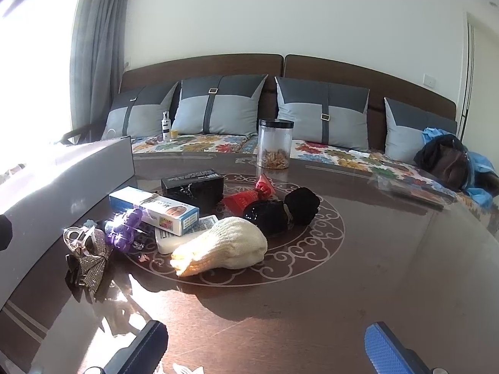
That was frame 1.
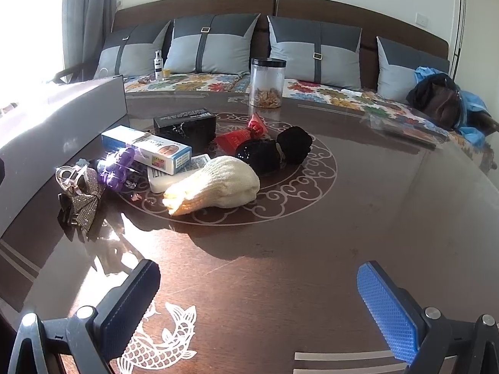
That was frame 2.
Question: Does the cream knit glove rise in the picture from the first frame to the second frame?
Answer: Yes

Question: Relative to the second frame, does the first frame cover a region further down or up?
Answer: Up

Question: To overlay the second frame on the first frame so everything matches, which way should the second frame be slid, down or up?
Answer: Down

